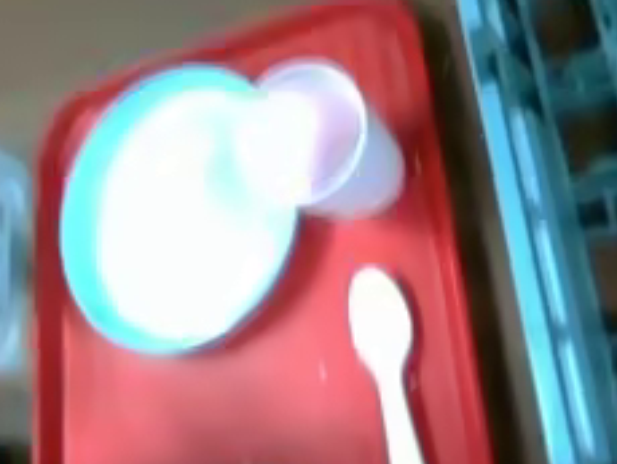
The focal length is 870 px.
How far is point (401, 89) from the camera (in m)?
0.508
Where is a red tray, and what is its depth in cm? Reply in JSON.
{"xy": [258, 409], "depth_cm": 50.2}
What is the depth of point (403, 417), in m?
0.446
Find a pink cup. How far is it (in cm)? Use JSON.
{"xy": [317, 146], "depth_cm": 44.0}
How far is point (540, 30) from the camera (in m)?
0.462
